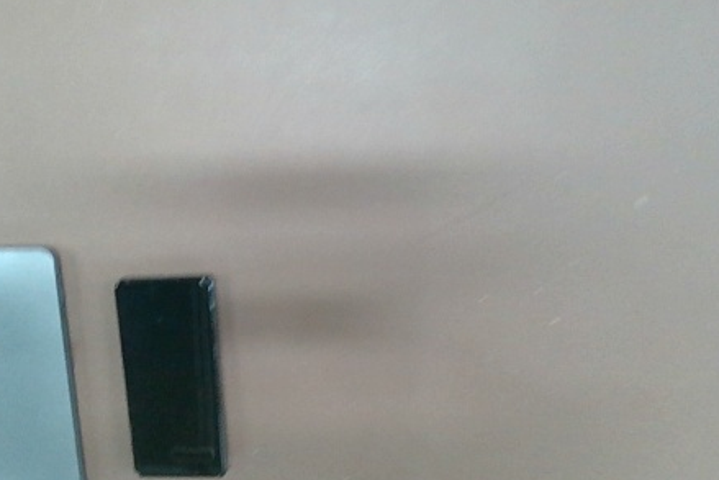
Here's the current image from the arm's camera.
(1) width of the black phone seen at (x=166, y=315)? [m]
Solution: ~0.071m
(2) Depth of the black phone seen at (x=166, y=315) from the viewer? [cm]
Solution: ~45.8cm
